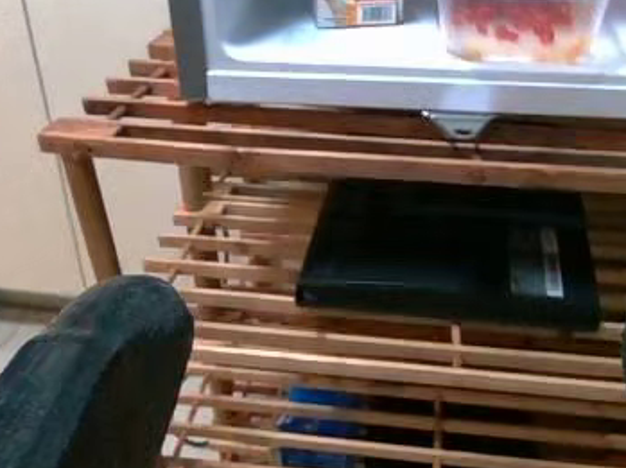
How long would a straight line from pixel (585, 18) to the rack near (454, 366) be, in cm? 27.6 centimetres
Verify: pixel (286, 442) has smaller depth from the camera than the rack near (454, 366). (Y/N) N
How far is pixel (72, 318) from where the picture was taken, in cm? 8.1 centimetres
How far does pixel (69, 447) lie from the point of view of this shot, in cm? 6.5 centimetres
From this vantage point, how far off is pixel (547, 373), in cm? 59.2 centimetres
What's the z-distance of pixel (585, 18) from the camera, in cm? 49.4 centimetres
